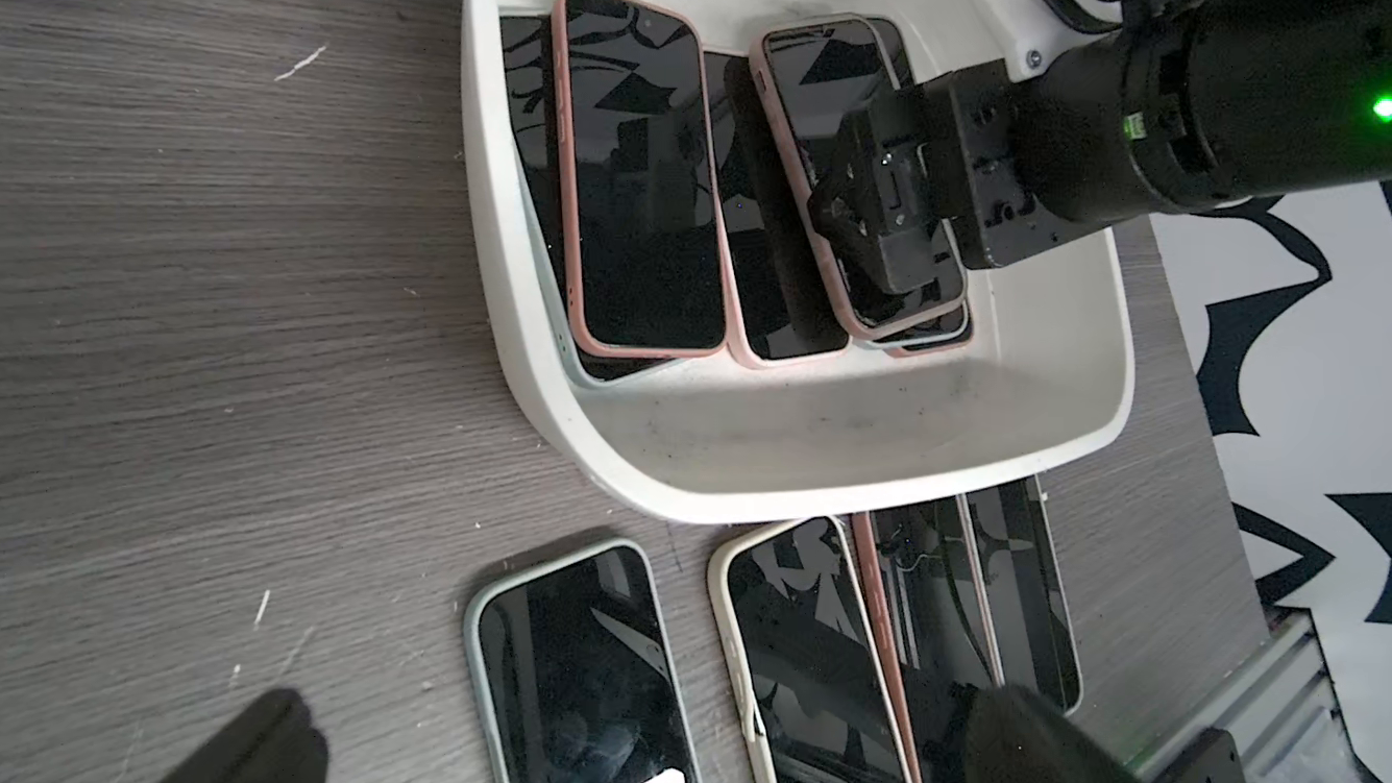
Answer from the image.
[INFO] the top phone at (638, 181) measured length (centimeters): 14.9
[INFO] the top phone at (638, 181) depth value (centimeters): 29.2
